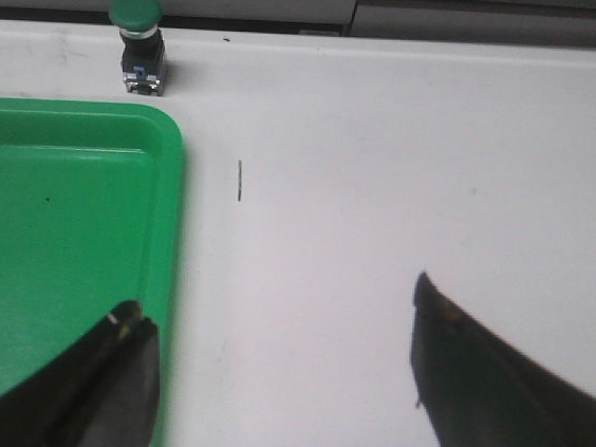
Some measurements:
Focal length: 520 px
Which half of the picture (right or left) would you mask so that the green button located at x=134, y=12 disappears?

left

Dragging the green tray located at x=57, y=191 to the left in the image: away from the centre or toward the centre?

away from the centre

